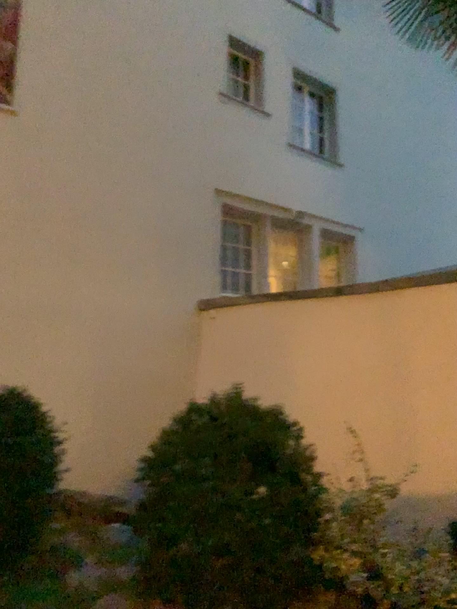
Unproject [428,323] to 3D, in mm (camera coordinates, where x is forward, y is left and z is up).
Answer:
(4281, -1685, -215)

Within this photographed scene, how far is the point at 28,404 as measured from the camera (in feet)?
9.10

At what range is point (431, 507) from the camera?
156 inches

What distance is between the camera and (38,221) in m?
4.84

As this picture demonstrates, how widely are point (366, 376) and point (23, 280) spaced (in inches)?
127

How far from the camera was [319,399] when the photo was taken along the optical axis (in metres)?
4.79

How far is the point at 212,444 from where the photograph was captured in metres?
2.49

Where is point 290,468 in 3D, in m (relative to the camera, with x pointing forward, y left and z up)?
(2.40, -0.30, -0.80)

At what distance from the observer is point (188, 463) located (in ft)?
8.09

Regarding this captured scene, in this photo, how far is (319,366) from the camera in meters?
4.88

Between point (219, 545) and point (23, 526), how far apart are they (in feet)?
3.60

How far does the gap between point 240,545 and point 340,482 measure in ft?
8.19

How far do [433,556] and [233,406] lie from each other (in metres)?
1.11

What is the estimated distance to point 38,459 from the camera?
8.84 ft

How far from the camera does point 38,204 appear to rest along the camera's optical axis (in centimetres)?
485

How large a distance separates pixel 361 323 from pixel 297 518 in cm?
267

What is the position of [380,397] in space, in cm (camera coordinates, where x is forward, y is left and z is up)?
(443, -133, -86)
